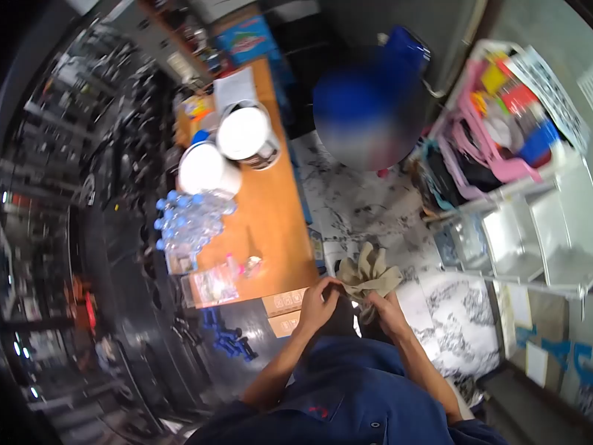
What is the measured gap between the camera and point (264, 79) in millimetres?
1044

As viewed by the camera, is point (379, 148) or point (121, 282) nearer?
point (379, 148)

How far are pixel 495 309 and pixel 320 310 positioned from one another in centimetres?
175.9

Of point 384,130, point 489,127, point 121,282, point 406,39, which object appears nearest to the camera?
point 489,127

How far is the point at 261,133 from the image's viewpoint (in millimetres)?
739

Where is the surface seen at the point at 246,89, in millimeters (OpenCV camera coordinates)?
(-285, -704, 1062)

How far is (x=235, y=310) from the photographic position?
182.0 cm

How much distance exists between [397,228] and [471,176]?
2.770 ft

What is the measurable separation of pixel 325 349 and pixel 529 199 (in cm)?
73.9

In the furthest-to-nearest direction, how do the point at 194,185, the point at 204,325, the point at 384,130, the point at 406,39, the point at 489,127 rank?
the point at 204,325, the point at 384,130, the point at 406,39, the point at 194,185, the point at 489,127

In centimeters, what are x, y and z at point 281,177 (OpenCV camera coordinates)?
(-6.0, -18.0, 89.9)

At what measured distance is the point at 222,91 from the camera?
42.98 inches

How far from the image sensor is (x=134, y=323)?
2.260 m

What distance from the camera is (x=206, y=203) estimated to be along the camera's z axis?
0.821 meters

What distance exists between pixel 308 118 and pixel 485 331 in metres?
2.431

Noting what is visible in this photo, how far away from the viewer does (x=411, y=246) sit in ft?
4.808

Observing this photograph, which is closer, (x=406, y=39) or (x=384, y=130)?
(x=406, y=39)

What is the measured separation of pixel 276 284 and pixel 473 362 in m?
1.916

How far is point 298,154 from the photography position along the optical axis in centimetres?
177.2

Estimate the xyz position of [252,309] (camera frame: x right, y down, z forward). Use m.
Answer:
(-0.380, 0.721, 1.810)

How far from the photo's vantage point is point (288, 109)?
1803 millimetres

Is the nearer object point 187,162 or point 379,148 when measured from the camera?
point 187,162

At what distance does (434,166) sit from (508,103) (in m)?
0.680
